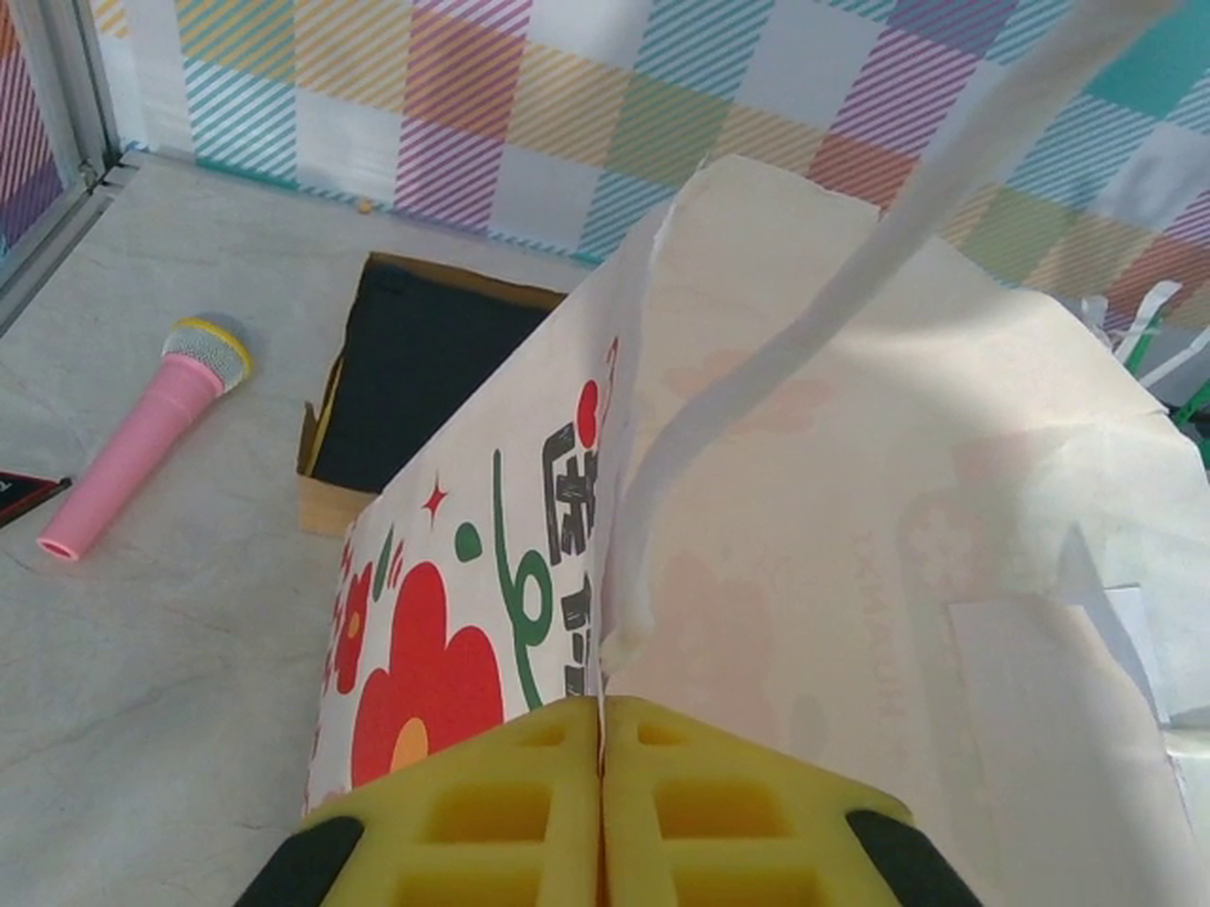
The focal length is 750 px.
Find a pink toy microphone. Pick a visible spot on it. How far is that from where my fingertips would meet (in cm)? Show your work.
Where the fingertips would meet: pixel (600, 736), depth: about 9.3 cm
Pink toy microphone: pixel (208, 363), depth: about 45.5 cm
Ahead = object depth - fingertip depth = 45.5 - 9.3 = 36.2 cm
Right of the fingertips: about -23.8 cm
Down from the fingertips: about -9.2 cm
Distance = sqrt(ahead^2 + right^2 + down^2) = sqrt(36.2^2 + (-23.8)^2 + (-9.2)^2) = 44.3 cm
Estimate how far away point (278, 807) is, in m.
0.354
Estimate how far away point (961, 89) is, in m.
0.599
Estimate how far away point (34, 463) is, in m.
0.426
